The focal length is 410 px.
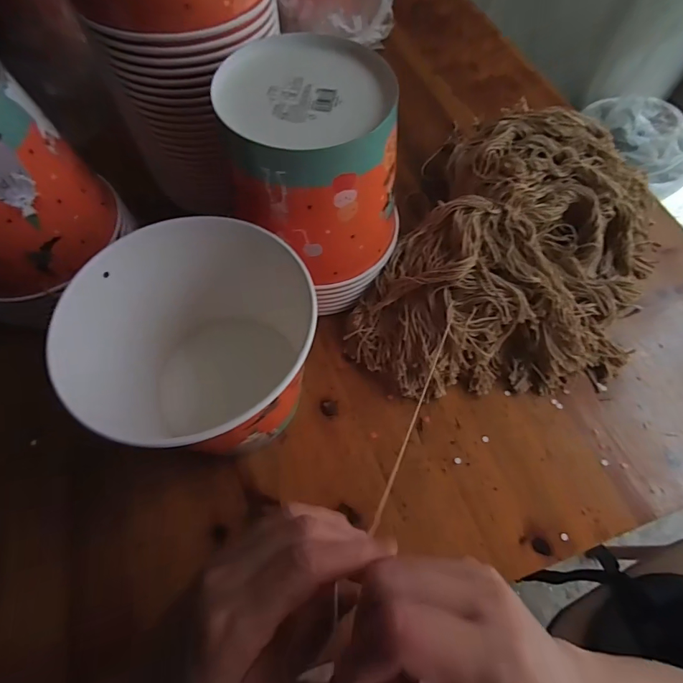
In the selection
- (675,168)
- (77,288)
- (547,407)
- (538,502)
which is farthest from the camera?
(675,168)

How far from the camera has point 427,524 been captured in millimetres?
334

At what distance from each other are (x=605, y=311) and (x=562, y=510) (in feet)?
0.620

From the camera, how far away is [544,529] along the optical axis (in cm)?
33.1

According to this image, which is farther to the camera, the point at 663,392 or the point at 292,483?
the point at 663,392

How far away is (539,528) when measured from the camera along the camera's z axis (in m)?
0.331

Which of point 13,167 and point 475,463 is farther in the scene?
point 475,463

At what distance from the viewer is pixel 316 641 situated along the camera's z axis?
0.168 m

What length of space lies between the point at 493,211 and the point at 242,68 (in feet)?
0.815

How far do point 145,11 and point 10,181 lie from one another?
0.507 feet

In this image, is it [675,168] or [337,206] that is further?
[675,168]

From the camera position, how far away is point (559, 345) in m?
0.372

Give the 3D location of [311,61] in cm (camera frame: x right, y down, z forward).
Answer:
(-2.3, -21.2, 30.8)

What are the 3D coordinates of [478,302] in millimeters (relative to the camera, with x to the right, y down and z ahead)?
(119, -34, 353)

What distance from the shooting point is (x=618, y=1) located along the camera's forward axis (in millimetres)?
886

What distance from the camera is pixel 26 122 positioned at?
0.291 metres

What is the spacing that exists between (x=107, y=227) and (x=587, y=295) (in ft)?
1.500

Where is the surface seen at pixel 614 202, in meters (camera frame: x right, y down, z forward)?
(0.289, -0.147, 0.430)

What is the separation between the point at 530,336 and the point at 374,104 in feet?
0.773

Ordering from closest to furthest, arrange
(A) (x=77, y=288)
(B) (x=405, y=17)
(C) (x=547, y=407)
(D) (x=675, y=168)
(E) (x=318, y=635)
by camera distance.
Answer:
(E) (x=318, y=635) < (A) (x=77, y=288) < (C) (x=547, y=407) < (B) (x=405, y=17) < (D) (x=675, y=168)

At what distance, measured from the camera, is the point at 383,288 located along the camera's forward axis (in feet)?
1.271

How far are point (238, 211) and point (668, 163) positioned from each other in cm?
105.8

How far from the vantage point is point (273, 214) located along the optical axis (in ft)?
1.007
